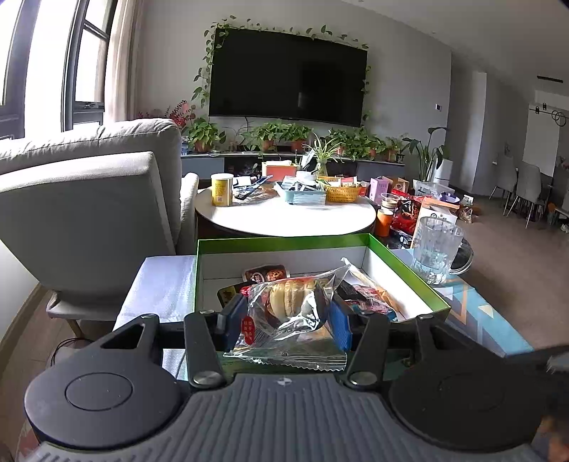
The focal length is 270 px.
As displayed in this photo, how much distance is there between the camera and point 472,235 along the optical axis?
213.4cm

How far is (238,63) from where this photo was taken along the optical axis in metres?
2.080

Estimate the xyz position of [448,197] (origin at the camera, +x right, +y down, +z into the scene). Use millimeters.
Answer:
(1697, -415, 2341)

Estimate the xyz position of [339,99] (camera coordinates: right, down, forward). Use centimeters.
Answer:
(57.3, -143.8, 246.1)

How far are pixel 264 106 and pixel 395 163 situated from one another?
62.29 inches

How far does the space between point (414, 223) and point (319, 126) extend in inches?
74.50

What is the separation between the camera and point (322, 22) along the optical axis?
80.79 inches

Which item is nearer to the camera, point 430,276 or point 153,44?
point 430,276

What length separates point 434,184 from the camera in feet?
9.162

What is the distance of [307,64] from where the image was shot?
7.297ft

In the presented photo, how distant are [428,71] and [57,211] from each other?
3745 millimetres

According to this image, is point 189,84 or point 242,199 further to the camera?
point 189,84

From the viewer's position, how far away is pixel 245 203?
1.032m

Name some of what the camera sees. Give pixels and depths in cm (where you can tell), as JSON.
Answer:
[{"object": "green box", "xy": [285, 243], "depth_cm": 39.7}, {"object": "grey armchair", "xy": [85, 213], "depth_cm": 46.0}, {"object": "patterned blue mat", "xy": [477, 320], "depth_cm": 32.4}, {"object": "round white table", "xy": [285, 216], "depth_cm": 92.8}, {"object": "glass mug", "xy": [437, 253]}]

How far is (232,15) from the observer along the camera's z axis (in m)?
1.844

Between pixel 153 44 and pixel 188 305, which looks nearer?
pixel 188 305

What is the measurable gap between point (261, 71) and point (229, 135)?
710mm

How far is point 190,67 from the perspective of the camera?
6.577 feet
